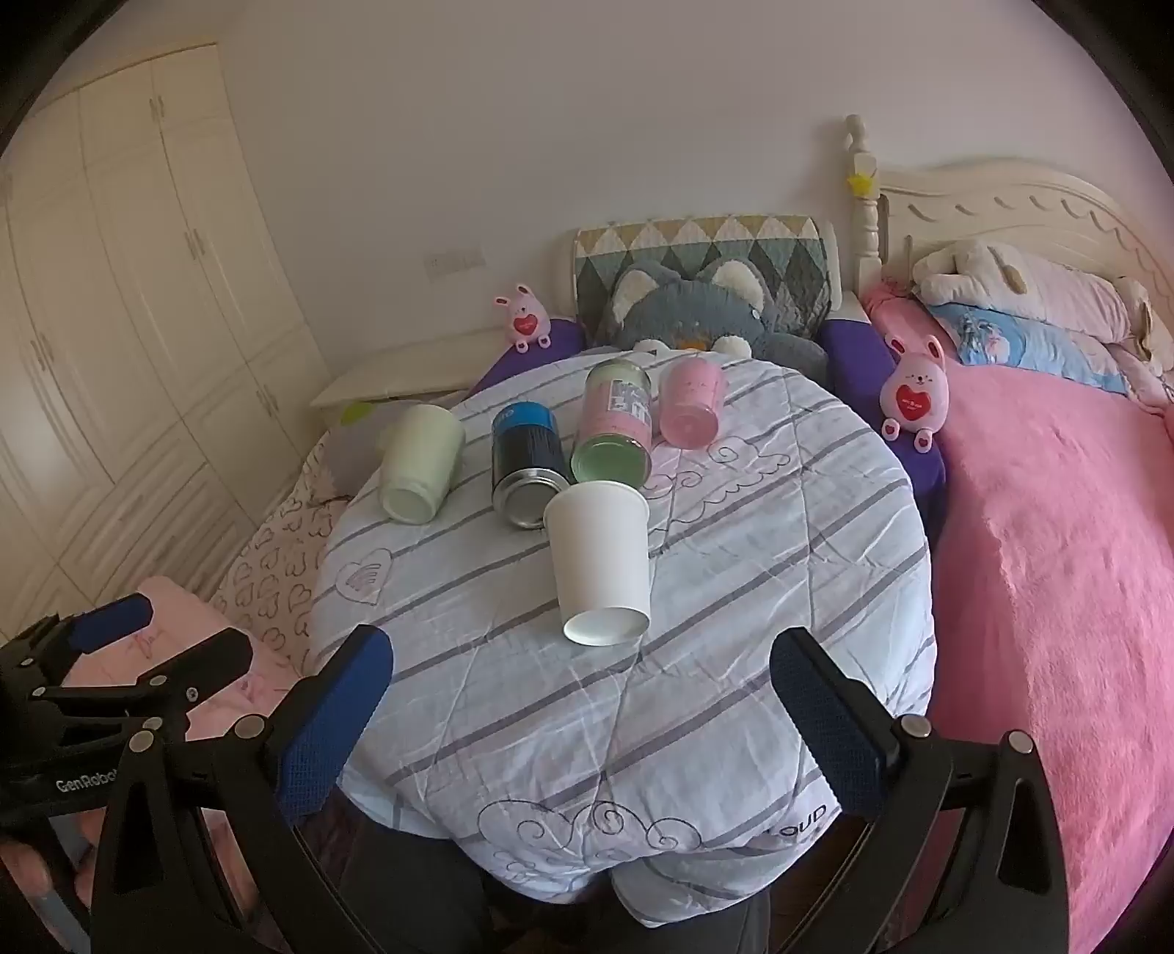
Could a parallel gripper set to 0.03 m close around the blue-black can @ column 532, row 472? No.
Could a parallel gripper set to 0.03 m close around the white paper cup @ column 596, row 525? No.
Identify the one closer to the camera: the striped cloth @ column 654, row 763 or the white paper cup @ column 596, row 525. striped cloth
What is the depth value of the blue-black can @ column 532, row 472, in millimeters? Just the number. 341
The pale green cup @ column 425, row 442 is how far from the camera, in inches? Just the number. 16.1
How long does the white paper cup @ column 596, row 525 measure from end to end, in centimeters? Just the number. 10.4
